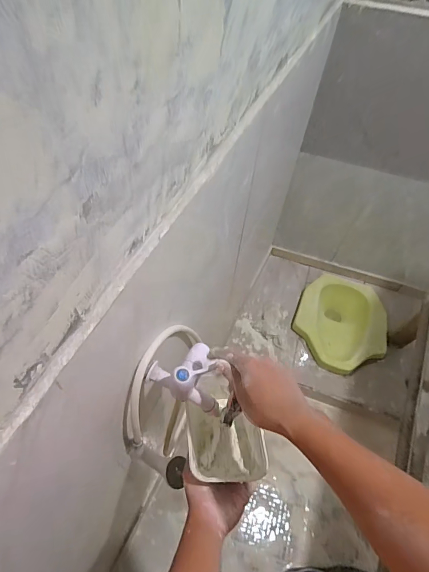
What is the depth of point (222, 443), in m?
0.536
